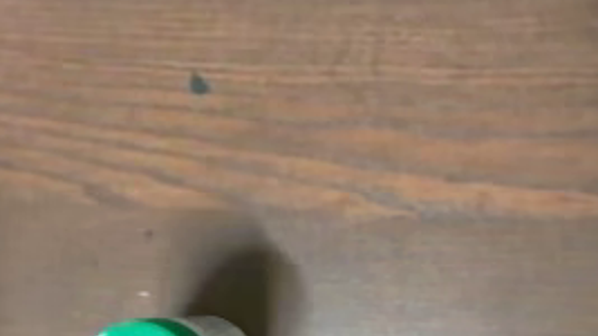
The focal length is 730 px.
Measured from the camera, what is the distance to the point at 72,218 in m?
0.473

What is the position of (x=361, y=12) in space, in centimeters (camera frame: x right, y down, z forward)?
(3.9, -9.5, 44.1)

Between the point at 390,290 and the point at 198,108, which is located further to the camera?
the point at 198,108

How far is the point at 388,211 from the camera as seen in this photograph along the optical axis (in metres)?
0.414

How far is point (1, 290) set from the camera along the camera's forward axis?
479 mm

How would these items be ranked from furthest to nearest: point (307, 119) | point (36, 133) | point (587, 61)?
1. point (36, 133)
2. point (307, 119)
3. point (587, 61)

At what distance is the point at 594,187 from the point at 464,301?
95mm

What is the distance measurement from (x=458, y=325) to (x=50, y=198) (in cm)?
26.4

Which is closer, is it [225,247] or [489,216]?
[489,216]

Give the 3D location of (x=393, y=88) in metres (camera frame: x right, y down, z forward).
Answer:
(0.056, -0.047, 0.426)

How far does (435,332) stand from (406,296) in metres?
0.025

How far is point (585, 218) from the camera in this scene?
14.93 inches

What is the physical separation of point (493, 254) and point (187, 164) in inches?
7.57

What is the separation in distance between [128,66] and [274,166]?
0.394 feet

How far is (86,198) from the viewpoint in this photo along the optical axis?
1.553ft

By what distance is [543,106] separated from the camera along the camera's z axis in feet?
1.303

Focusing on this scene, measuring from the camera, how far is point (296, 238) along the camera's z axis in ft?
1.402

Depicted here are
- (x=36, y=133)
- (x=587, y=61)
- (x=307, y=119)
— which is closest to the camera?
(x=587, y=61)

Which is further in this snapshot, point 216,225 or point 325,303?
point 216,225

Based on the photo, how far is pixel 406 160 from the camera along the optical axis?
0.416 meters

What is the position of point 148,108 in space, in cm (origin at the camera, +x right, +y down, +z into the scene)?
(-9.1, -3.7, 47.2)

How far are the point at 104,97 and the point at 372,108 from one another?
0.572 feet

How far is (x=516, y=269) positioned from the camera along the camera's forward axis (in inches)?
15.19
